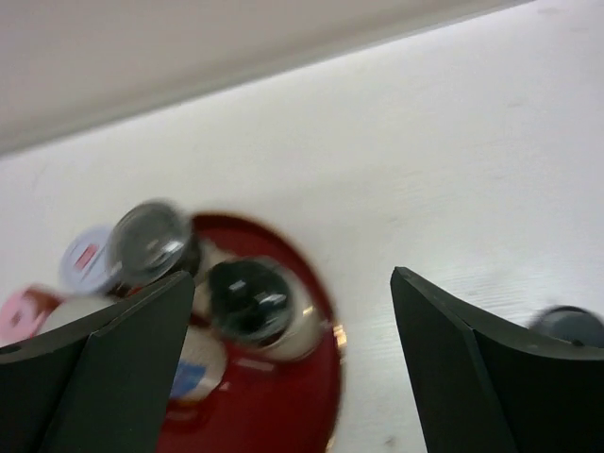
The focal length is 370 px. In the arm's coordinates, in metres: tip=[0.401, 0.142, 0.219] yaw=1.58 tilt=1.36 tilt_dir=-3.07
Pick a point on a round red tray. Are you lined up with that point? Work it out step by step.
Round red tray: at (279, 408)
Spot straight below the gripper: (360, 354)
Gap right in the image ~ -0.070 m
Gap up in the image ~ -0.040 m
Image right, in the arm's axes = (cos(yaw), sin(yaw)) = (cos(1.58), sin(1.58)) = (-0.009, 1.000)
Image up, in the arm's axes = (-sin(yaw), cos(yaw)) = (-1.000, -0.009)
Move = gap right * image right + gap up * image up = -0.070 * (-0.009, 1.000) + (-0.040) * (-1.000, -0.009) = (0.041, -0.070) m
New position = tip + move = (0.401, 0.142) + (0.041, -0.070) = (0.442, 0.072) m
Length of the move = sqrt(0.041**2 + (-0.070)**2) = 0.081 m
Lined up (within 0.02 m)? 0.081 >= 0.02, so no
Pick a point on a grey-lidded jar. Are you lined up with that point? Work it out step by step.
Grey-lidded jar: at (154, 244)
Spot straight below the gripper: (360, 354)
Gap right in the image ~ -0.113 m
Gap up in the image ~ 0.055 m
Image right, in the arm's axes = (cos(yaw), sin(yaw)) = (cos(1.58), sin(1.58)) = (-0.009, 1.000)
Image up, in the arm's axes = (-sin(yaw), cos(yaw)) = (-1.000, -0.009)
Move = gap right * image right + gap up * image up = -0.113 * (-0.009, 1.000) + 0.055 * (-1.000, -0.009) = (-0.054, -0.113) m
New position = tip + move = (0.401, 0.142) + (-0.054, -0.113) = (0.347, 0.029) m
Length of the move = sqrt((-0.054)**2 + (-0.113)**2) = 0.125 m
Lined up (within 0.02 m)? 0.125 >= 0.02, so no
